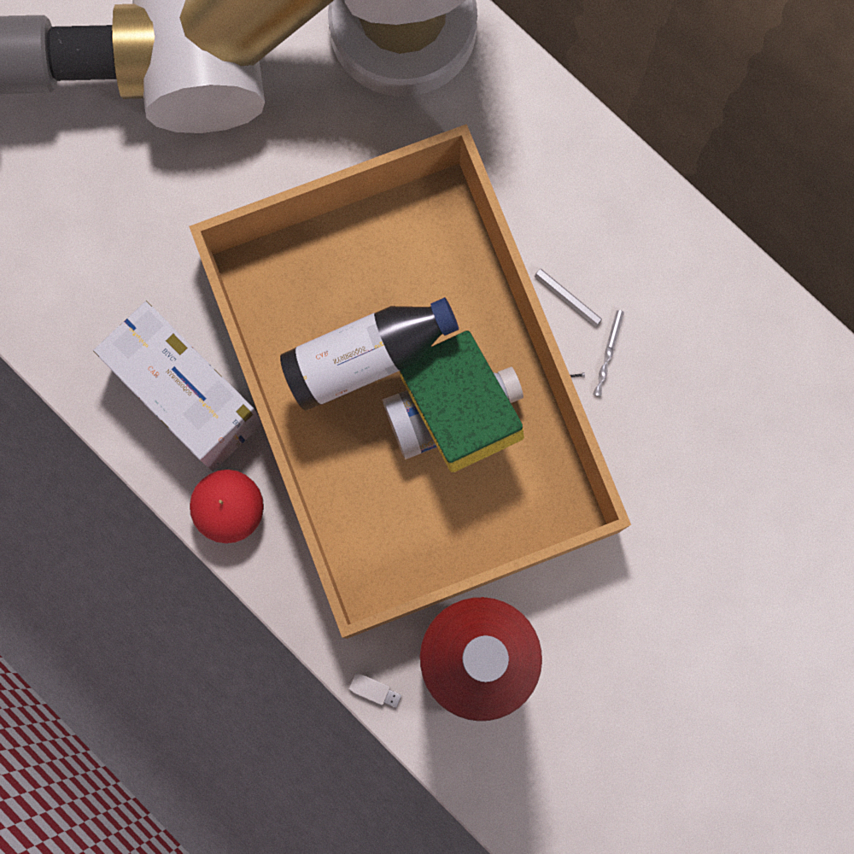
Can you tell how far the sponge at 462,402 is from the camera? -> 118 centimetres.
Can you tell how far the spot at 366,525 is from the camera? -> 125 centimetres.
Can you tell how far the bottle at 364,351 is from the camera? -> 116 centimetres.
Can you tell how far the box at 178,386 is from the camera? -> 119 centimetres.
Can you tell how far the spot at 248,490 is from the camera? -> 121 centimetres.
